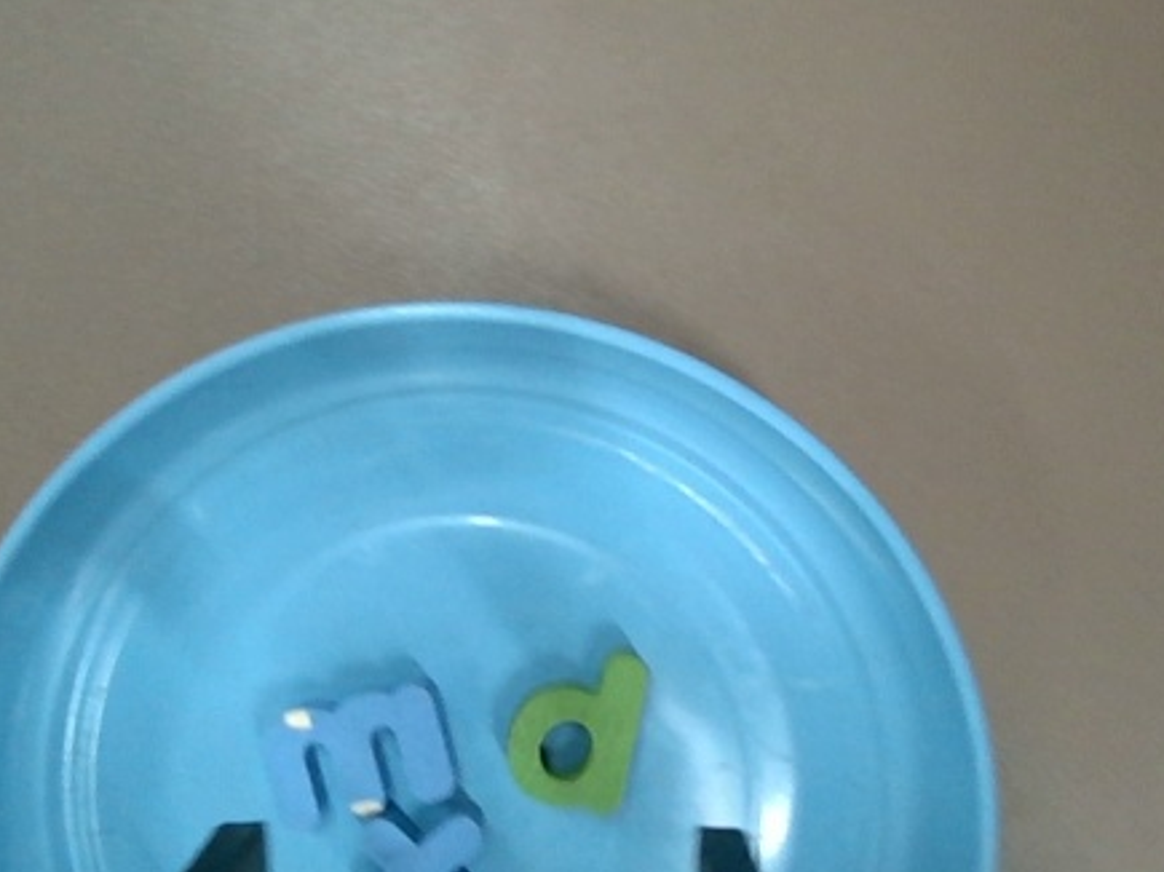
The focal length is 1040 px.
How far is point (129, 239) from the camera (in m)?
0.209
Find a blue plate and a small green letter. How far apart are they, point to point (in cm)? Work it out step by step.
Blue plate: pixel (461, 504), depth ≈ 20.4 cm
Small green letter: pixel (573, 734), depth ≈ 21.0 cm
Gap across the image ≈ 5.1 cm
Depth gap = 21.0 - 20.4 = 0.6 cm
Distance = √(gap across the image² + depth gap²) = √(5.1² + 0.6²) = 5.1 cm
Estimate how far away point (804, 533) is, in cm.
19.4
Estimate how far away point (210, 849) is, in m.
0.146
